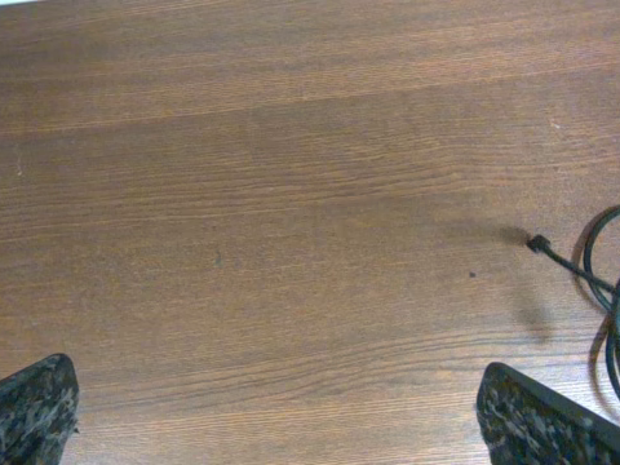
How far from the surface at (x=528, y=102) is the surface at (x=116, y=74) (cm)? around 40.6 centimetres
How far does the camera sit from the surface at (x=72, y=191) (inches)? around 15.3 inches
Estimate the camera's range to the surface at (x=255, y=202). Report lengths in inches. around 15.4 inches
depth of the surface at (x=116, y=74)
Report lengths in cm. around 40.9 centimetres
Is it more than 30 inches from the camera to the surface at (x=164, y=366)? no
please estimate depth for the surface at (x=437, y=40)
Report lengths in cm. around 42.2 centimetres
